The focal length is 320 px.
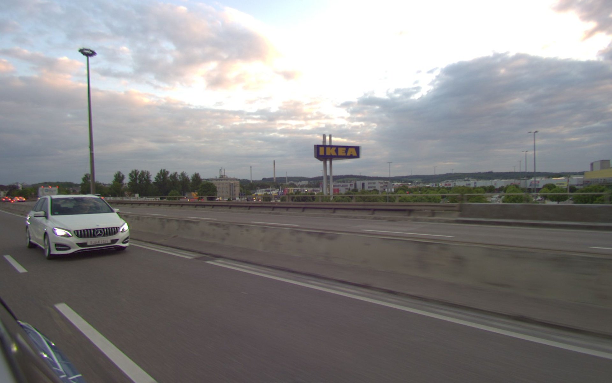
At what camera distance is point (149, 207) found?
3268cm

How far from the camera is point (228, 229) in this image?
856 centimetres

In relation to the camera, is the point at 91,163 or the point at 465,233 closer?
the point at 465,233

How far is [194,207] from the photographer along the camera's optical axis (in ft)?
91.0

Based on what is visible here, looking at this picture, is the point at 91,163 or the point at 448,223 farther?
the point at 91,163

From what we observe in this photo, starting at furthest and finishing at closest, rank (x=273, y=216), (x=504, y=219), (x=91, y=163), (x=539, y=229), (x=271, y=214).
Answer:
1. (x=91, y=163)
2. (x=271, y=214)
3. (x=273, y=216)
4. (x=504, y=219)
5. (x=539, y=229)

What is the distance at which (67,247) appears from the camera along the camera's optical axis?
937 centimetres

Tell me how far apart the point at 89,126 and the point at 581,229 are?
80381 millimetres

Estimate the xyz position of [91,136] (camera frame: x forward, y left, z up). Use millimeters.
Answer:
(68107, 44844, 11297)

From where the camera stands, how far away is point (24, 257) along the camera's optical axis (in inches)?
313

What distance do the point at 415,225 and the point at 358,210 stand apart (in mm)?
4777

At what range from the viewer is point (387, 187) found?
44280 millimetres

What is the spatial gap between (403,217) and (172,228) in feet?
31.8

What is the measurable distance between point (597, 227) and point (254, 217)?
14236 mm

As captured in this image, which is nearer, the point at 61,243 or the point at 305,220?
the point at 61,243

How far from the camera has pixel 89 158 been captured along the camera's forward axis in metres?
67.8

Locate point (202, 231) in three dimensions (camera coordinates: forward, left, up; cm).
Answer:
(941, 293, -118)

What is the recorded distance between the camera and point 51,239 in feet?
27.7

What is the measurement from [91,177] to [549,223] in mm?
78290

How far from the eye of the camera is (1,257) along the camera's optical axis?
799cm

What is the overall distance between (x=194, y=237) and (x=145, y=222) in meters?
3.61

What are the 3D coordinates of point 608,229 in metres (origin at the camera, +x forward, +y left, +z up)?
(9.89, -9.57, -1.18)

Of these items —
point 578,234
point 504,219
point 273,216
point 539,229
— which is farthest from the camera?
point 273,216
